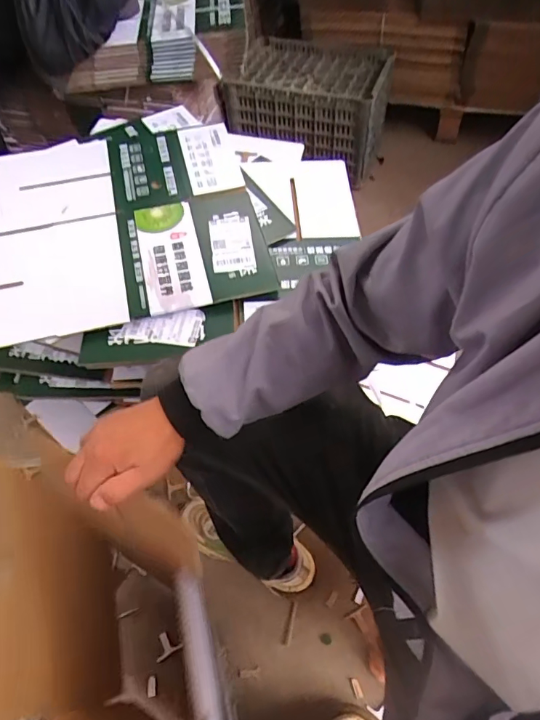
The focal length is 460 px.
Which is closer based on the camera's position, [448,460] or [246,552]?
[448,460]

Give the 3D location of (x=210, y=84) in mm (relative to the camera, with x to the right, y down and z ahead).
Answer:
(-158, -736, 1248)

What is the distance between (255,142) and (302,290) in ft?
2.24

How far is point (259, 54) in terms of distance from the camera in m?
1.33

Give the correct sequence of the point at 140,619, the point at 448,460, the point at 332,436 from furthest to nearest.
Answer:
the point at 140,619, the point at 332,436, the point at 448,460

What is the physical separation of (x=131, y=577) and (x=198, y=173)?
824mm

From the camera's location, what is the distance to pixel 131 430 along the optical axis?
47.2cm

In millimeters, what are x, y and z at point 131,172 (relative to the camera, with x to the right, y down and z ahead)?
(-286, -387, 965)

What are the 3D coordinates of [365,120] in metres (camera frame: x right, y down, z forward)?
(0.267, -0.669, 1.289)

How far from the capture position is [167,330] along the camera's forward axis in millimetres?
781

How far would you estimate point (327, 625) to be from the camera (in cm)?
85.3

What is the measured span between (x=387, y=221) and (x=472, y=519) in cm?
141.2

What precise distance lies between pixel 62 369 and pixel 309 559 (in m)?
0.63

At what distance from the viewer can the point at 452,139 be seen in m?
1.51

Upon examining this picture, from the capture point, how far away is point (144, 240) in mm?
849

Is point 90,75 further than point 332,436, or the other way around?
point 90,75

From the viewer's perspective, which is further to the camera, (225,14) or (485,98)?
(485,98)

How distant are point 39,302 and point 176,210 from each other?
307mm

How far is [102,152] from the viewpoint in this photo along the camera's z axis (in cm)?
103.7

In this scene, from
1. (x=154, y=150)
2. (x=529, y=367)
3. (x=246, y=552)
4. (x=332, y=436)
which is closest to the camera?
(x=529, y=367)

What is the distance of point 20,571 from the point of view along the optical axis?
991mm

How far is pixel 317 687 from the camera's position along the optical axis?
80.8cm

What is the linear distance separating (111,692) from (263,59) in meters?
1.60
